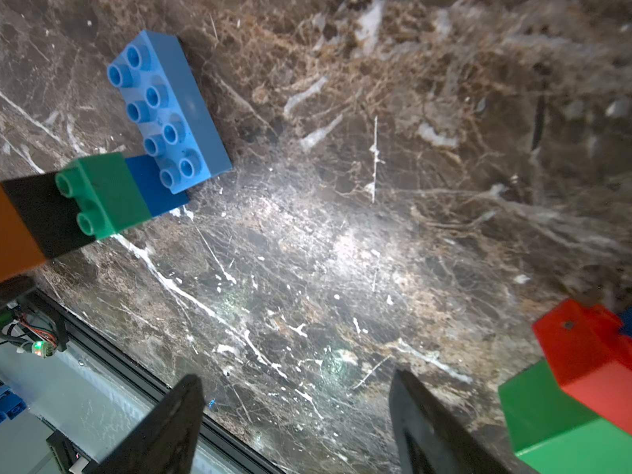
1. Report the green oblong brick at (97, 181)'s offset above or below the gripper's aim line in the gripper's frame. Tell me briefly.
The gripper should go 5.7 cm up.
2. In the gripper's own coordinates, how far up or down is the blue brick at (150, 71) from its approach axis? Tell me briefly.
Move 9.7 cm up.
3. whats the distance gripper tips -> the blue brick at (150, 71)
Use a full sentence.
Right now, the blue brick at (150, 71) is 14.4 cm from the gripper tips.
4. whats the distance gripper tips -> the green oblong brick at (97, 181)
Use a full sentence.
Right now, the green oblong brick at (97, 181) is 11.4 cm from the gripper tips.
